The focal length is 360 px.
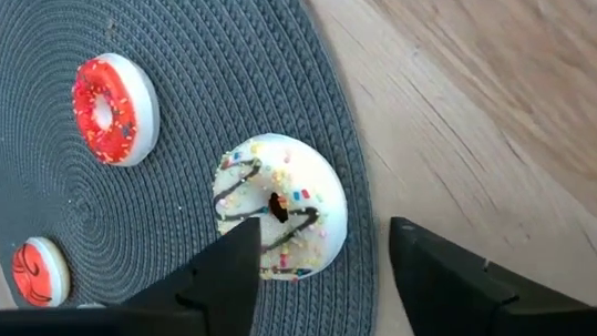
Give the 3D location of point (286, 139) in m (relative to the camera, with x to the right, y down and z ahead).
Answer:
(-0.004, -0.009, 0.112)

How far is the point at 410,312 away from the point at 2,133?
1.006 ft

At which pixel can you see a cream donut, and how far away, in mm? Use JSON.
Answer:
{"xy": [280, 204], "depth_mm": 107}

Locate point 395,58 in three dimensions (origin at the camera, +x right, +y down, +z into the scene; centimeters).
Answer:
(2.7, -3.1, 10.2)

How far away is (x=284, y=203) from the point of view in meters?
0.106

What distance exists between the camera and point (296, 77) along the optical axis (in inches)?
4.71

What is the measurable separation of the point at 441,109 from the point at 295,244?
5.6 cm

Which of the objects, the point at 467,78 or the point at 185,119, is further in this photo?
the point at 185,119

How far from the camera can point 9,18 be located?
0.222 m

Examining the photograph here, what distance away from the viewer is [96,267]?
221 millimetres

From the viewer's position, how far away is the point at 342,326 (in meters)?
0.128

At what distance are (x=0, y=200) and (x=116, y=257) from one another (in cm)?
16.6

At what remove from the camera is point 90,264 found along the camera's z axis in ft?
0.742

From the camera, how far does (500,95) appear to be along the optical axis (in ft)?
0.296

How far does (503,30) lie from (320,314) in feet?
0.350

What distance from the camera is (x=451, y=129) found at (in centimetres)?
9.8

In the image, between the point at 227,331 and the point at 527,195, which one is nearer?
the point at 227,331
